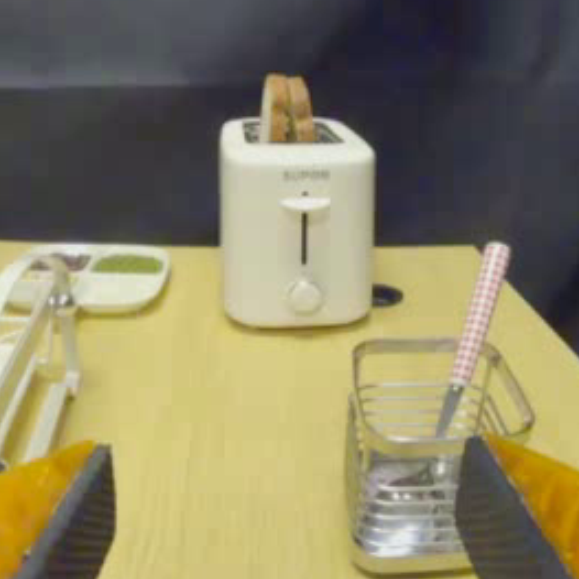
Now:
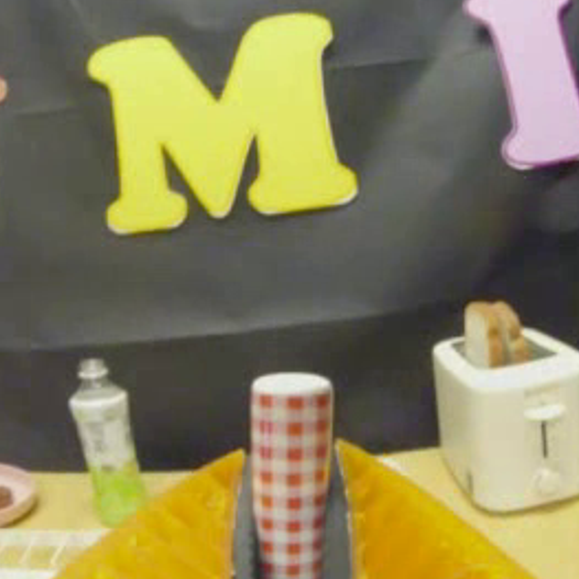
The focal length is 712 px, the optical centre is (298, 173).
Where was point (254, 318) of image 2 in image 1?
[59, 75]
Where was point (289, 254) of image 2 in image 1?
[108, 12]
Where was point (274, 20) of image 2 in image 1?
out of view
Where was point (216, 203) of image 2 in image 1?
out of view
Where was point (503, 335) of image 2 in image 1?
[290, 113]
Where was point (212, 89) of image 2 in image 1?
out of view
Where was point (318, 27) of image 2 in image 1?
out of view
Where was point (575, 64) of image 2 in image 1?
out of view
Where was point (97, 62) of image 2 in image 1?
out of view
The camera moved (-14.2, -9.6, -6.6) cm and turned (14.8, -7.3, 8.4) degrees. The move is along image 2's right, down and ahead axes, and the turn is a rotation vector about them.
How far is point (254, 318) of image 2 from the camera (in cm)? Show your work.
Same point in image 1: (59, 75)
Lens distortion: too large to triangulate
Estimated depth ≈ 97.5 cm
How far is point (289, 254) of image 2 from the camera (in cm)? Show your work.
Same point in image 1: (108, 12)
Lens distortion: too large to triangulate
Estimated depth ≈ 99.3 cm
